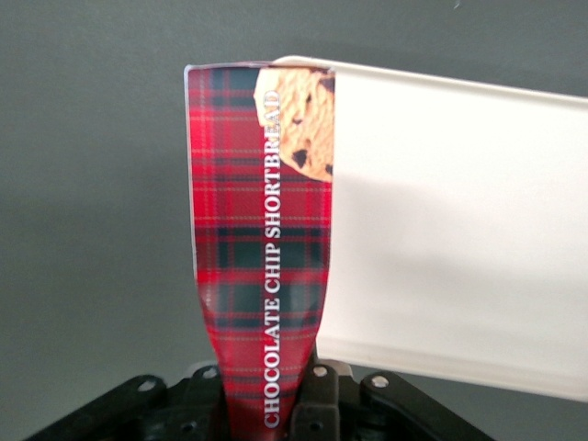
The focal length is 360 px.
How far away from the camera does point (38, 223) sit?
354 millimetres

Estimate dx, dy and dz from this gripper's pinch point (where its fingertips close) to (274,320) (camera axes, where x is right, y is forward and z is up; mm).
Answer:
(6, -59, 25)

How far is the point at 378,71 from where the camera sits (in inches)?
12.32

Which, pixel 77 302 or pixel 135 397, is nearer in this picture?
pixel 135 397

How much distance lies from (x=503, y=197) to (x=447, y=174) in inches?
2.29

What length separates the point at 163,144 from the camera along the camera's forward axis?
1.096ft

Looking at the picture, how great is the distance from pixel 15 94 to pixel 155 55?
0.137 meters

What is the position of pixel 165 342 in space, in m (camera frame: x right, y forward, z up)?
(-0.140, 0.380, -0.125)

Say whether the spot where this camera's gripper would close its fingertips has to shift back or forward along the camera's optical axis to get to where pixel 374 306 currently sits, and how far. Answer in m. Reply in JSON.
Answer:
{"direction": "forward", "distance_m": 0.198}

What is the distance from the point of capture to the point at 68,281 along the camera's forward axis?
0.367 m

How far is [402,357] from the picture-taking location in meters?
0.374

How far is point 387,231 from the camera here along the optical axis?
0.344 metres

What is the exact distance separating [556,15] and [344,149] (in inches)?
8.14

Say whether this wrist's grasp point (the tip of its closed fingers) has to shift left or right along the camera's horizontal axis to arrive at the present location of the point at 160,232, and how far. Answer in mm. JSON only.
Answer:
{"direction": "left", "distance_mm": 123}

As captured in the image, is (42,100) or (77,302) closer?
(42,100)

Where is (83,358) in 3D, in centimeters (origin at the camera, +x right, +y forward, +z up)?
(-23.4, 38.7, -14.6)

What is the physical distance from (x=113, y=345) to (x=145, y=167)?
0.198 metres

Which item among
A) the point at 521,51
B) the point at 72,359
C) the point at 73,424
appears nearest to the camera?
the point at 73,424

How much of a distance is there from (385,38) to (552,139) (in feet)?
0.579

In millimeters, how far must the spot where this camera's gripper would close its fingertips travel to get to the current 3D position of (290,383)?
59

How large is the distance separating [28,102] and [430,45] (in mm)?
368

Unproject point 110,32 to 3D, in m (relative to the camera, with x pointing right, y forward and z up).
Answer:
(-0.165, 0.314, 0.171)

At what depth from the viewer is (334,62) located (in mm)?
313

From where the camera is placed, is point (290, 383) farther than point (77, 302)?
No

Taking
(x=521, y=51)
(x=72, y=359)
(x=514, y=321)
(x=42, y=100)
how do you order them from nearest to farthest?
1. (x=521, y=51)
2. (x=42, y=100)
3. (x=514, y=321)
4. (x=72, y=359)

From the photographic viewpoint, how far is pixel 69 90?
1.068 feet

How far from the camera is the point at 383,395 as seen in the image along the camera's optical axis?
102 mm
